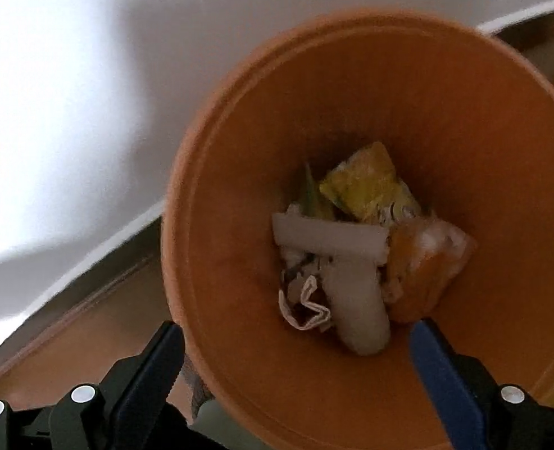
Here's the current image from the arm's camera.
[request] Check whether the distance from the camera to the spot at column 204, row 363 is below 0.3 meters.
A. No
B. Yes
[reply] B.
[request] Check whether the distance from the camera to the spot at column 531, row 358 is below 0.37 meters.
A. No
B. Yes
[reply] B.
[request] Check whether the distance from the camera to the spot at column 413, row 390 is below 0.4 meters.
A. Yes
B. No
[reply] A.
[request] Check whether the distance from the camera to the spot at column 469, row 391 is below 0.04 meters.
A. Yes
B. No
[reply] B.
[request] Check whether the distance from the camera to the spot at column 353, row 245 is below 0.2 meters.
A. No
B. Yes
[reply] A.
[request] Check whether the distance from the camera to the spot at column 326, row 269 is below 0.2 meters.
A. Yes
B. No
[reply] B.
